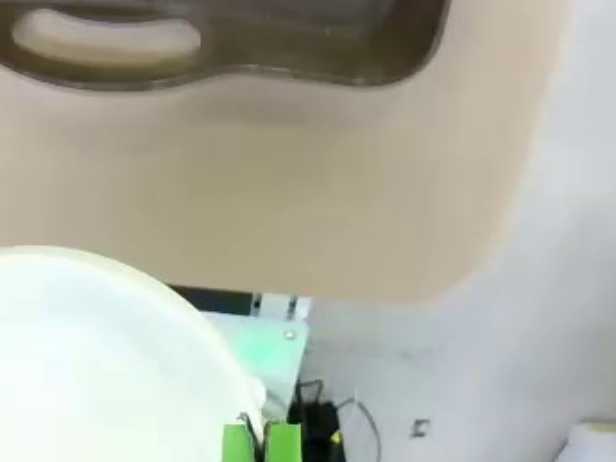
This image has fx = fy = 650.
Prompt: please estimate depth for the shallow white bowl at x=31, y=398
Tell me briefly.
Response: The distance between the lens and the shallow white bowl at x=31, y=398 is 170 mm.

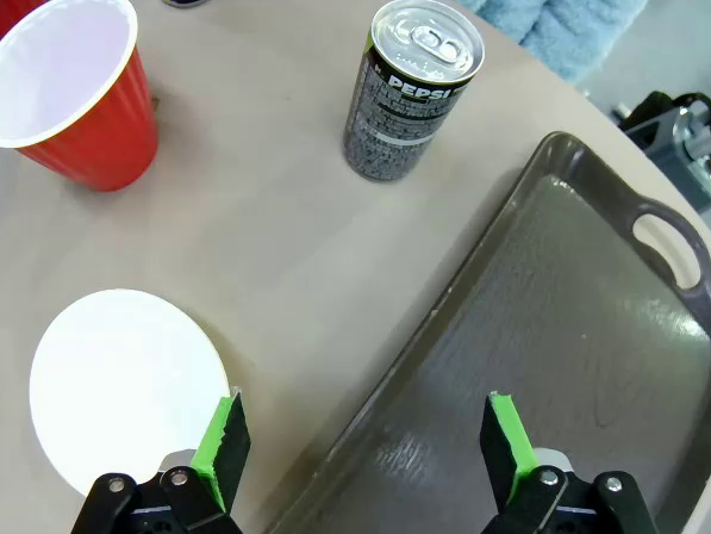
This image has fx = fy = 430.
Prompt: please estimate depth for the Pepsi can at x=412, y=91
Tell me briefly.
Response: The distance between the lens and the Pepsi can at x=412, y=91 is 174 mm.

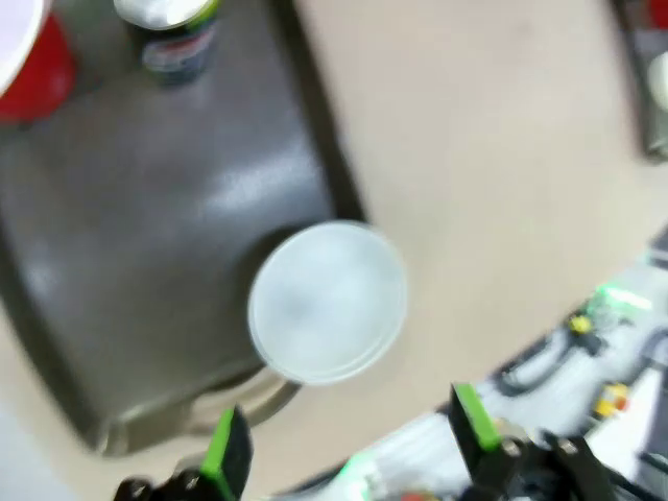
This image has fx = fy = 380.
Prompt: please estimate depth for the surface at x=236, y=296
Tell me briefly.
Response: The distance between the lens and the surface at x=236, y=296 is 286 mm.

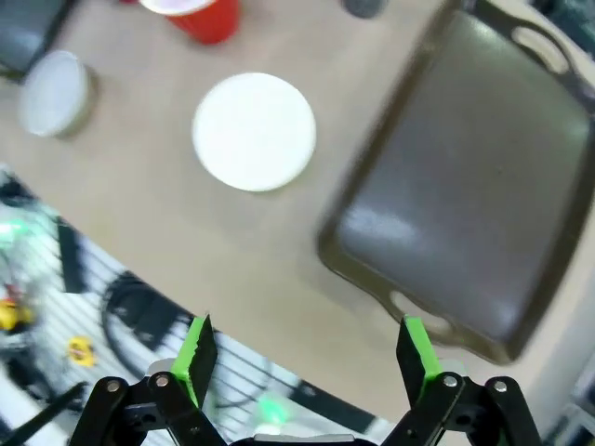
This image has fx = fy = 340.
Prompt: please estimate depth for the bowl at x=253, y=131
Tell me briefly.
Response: The distance between the lens and the bowl at x=253, y=131 is 317 mm.

